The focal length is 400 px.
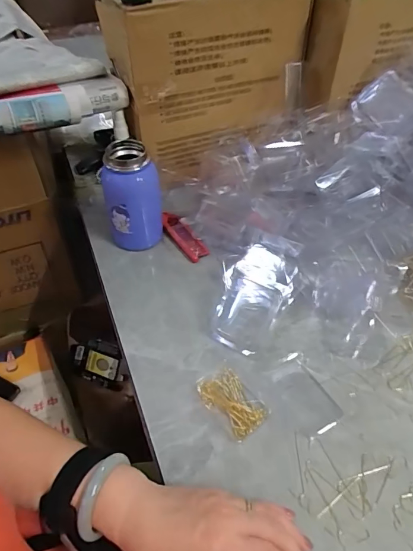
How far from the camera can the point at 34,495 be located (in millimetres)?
326

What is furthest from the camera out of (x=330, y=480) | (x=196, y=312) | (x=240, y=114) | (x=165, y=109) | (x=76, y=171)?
(x=76, y=171)

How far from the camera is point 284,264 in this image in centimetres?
50.1

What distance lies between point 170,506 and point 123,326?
0.224 m

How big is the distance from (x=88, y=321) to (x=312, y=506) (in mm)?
636

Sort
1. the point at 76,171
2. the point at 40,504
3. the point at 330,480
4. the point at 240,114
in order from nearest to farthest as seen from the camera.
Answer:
1. the point at 40,504
2. the point at 330,480
3. the point at 240,114
4. the point at 76,171

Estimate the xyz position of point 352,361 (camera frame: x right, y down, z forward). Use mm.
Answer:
(169, 100, 460)

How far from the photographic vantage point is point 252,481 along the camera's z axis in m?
0.368

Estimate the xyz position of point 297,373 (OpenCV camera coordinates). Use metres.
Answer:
(0.103, 0.111, 0.447)

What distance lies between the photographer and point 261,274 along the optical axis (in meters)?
0.499

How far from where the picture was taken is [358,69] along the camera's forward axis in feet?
2.018

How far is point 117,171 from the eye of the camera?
0.490 m

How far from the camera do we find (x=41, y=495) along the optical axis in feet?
1.079

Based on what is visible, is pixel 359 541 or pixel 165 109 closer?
pixel 359 541

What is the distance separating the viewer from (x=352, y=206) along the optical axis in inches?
22.90

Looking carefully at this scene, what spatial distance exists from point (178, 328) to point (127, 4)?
40.6 cm

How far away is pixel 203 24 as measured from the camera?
1.710ft

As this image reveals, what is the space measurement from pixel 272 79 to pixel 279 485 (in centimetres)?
57.4

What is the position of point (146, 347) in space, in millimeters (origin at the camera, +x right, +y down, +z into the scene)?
(-71, 86, 470)

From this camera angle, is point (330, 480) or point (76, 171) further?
point (76, 171)

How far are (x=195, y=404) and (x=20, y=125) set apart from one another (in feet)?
1.356

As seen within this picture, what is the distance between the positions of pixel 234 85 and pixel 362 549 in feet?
1.978

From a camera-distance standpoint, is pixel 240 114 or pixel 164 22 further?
pixel 240 114
